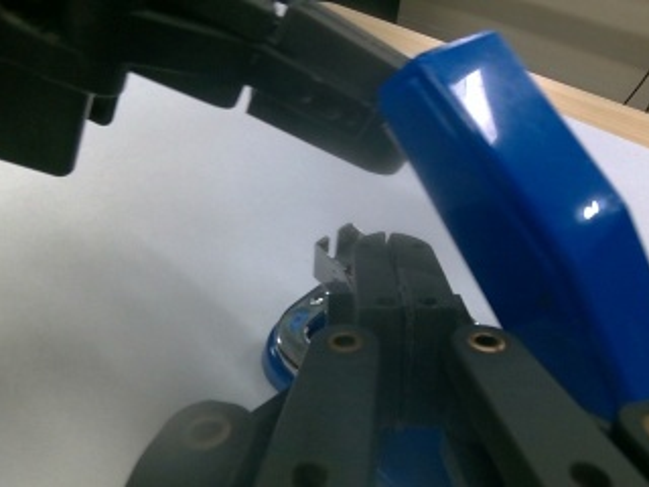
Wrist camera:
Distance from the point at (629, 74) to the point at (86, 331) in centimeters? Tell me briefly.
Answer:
Looks like 137.5 cm.
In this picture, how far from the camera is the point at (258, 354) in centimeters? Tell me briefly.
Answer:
It's roughly 14.7 cm from the lens.
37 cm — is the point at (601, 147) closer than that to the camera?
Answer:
Yes.
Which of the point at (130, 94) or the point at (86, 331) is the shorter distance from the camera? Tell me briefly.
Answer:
The nearer one is the point at (86, 331).
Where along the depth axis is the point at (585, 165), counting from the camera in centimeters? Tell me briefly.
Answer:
The camera is 7.6 cm from the point at (585, 165).
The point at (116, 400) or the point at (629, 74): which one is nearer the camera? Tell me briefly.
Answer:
The point at (116, 400) is nearer the lens.
